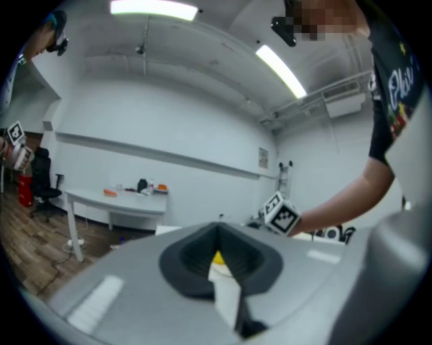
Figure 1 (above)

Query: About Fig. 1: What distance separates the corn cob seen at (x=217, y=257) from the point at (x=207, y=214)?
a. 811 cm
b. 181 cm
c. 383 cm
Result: b
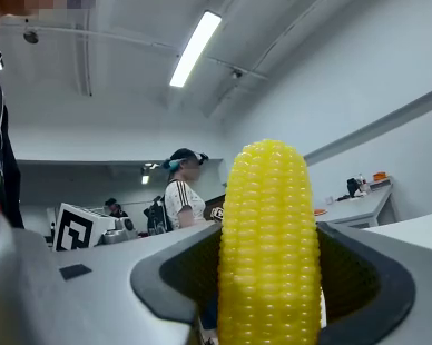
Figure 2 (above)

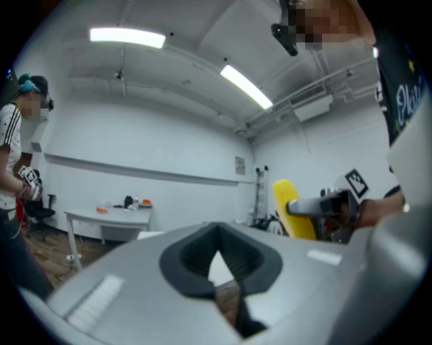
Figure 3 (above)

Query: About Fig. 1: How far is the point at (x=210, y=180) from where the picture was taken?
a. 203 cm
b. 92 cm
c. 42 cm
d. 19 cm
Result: a
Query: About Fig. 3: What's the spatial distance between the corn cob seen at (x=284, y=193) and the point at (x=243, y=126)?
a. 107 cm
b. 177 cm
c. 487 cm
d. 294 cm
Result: d
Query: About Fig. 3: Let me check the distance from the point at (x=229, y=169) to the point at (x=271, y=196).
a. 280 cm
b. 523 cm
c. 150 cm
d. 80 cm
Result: c
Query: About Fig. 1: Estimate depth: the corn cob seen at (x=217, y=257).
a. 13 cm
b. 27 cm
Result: b
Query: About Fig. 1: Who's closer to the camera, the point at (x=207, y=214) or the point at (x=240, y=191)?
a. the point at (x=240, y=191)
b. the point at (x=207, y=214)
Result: b
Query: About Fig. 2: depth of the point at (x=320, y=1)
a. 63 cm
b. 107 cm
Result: b
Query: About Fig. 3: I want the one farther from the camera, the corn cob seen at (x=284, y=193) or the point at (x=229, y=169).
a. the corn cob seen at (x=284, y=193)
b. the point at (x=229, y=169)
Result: b
